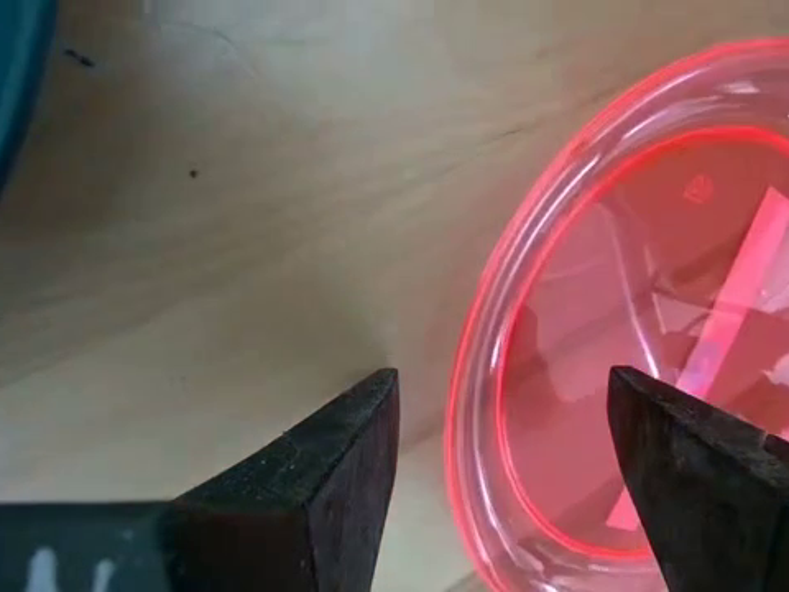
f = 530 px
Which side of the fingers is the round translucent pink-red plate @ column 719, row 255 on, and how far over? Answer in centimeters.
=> Probably 6 cm to the right.
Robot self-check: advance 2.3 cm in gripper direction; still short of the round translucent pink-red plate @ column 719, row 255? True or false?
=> True.
